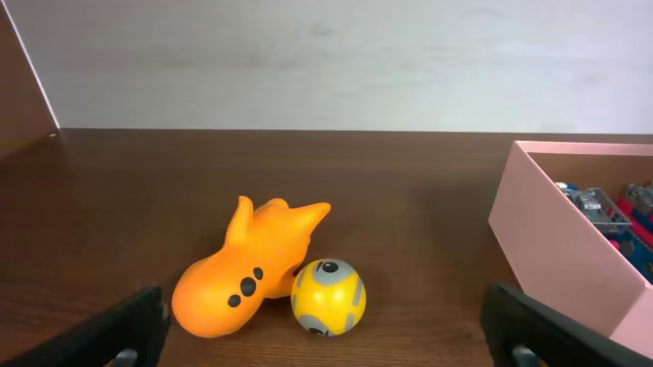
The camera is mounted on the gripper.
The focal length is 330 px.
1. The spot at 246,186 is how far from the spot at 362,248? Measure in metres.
That's roughly 0.194 metres.
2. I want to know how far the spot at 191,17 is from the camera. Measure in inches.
Its depth is about 20.7 inches.
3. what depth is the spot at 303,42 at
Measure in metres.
Its depth is about 0.539 metres.
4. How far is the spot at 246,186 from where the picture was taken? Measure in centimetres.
I'd estimate 45.6 centimetres.
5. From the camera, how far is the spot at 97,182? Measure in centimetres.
Roughly 46.7 centimetres from the viewpoint.
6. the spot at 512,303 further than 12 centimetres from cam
No
